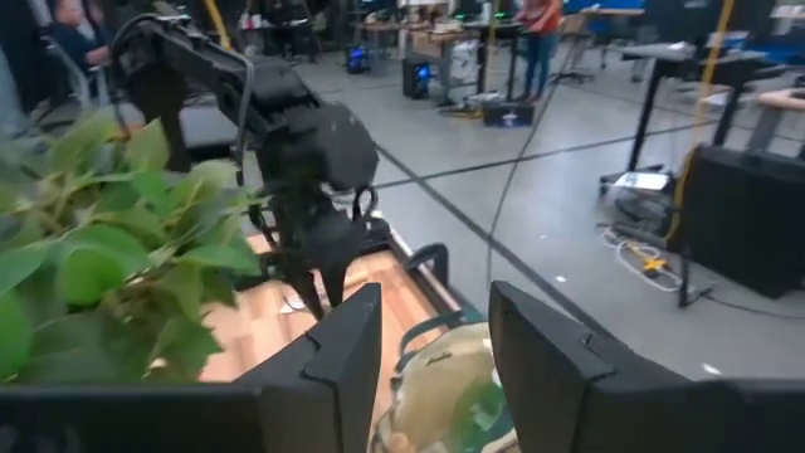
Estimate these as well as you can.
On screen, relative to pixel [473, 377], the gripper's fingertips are higher.
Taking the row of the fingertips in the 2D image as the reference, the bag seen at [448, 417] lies below it.
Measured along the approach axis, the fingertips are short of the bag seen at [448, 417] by 26.1 cm.
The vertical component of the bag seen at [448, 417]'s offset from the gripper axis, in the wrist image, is 30.7 cm down.
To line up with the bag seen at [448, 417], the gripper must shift right.
